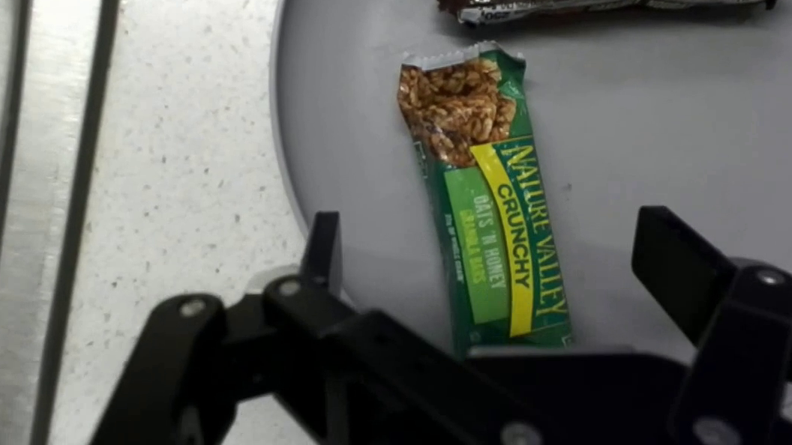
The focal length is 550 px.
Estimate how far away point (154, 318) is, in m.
0.104
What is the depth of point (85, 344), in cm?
21.5
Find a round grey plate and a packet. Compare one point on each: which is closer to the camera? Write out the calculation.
Round grey plate: pixel (695, 106), depth ~ 21.5 cm
Packet: pixel (461, 103), depth ~ 19.2 cm
Compare the depths: 19.2 < 21.5
Answer: packet
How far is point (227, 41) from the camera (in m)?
0.215
